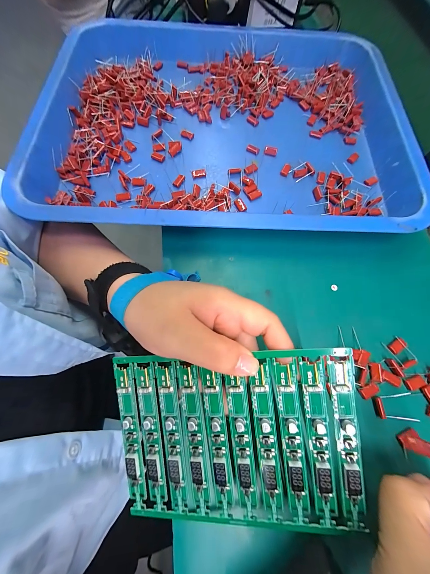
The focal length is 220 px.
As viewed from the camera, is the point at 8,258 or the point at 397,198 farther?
the point at 397,198

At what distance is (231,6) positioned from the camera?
316 millimetres

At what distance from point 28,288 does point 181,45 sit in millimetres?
399

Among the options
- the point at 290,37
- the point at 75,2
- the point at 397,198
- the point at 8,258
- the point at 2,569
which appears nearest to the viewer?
the point at 2,569

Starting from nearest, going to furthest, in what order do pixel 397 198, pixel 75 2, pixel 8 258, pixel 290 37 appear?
pixel 8 258 → pixel 397 198 → pixel 290 37 → pixel 75 2

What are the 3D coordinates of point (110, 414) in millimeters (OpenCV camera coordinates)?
(-105, 129, 234)

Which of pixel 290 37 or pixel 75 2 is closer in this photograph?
pixel 290 37

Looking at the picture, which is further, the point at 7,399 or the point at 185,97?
the point at 185,97

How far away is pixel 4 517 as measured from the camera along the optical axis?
13.4 cm

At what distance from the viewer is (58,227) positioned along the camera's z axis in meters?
0.25

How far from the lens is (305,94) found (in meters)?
0.30

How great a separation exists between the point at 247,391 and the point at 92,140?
1.046ft

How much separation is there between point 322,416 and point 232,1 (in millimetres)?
533

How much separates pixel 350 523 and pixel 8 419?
0.764 feet

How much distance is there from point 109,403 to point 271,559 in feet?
0.59

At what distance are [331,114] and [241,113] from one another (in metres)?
0.12

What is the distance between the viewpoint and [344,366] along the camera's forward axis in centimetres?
13.9

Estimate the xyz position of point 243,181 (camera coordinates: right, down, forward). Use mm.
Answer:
(34, -123, 252)

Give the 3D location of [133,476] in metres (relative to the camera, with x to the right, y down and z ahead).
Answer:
(-0.060, 0.139, 0.171)

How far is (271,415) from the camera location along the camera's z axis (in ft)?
0.50

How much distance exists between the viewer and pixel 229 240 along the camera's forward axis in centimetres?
23.9

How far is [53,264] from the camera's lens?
225 millimetres

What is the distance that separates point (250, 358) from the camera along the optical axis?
144mm
